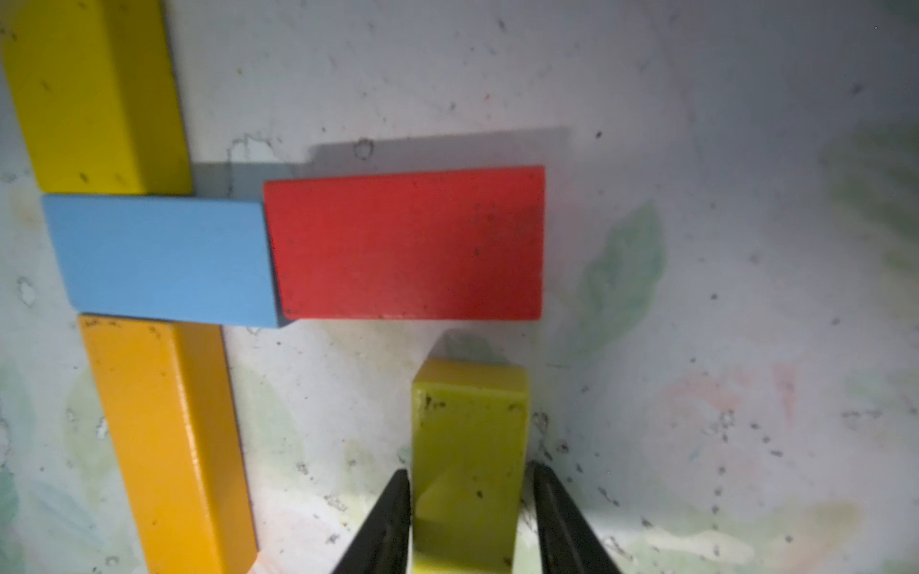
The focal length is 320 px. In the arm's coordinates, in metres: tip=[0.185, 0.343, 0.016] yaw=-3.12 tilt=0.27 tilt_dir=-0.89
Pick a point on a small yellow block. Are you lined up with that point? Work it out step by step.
Small yellow block: pixel (471, 447)
Where the gripper would land: (463, 478)
Error right in the picture ~ 0.003 m
Error up in the picture ~ 0.021 m
Picture right, in the arm's axes = (cos(yaw), sin(yaw)) = (cos(-3.12), sin(-3.12)) = (-1.000, -0.022)
Picture up, in the arm's axes = (-sin(yaw), cos(yaw)) = (0.022, -1.000)
Move = error right * picture right + error up * picture up = 0.003 * (-1.000, -0.022) + 0.021 * (0.022, -1.000) = (-0.003, -0.021) m
Target = tip + move = (0.185, 0.343) + (-0.003, -0.021) = (0.182, 0.322) m
Length of the move = sqrt((-0.003)**2 + (-0.021)**2) = 0.021 m
Lined up (within 0.02 m)? 0.021 >= 0.02, so no
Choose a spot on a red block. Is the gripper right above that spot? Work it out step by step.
Red block: pixel (407, 243)
Where the gripper would land: (463, 478)
Error right in the picture ~ -0.011 m
Error up in the picture ~ 0.066 m
Picture right, in the arm's axes = (cos(yaw), sin(yaw)) = (cos(-3.12), sin(-3.12)) = (-1.000, -0.022)
Picture up, in the arm's axes = (-sin(yaw), cos(yaw)) = (0.022, -1.000)
Move = error right * picture right + error up * picture up = -0.011 * (-1.000, -0.022) + 0.066 * (0.022, -1.000) = (0.012, -0.066) m
Target = tip + move = (0.185, 0.343) + (0.012, -0.066) = (0.197, 0.277) m
Length of the move = sqrt(0.012**2 + (-0.066)**2) = 0.067 m
Lined up (within 0.02 m)? 0.067 >= 0.02, so no
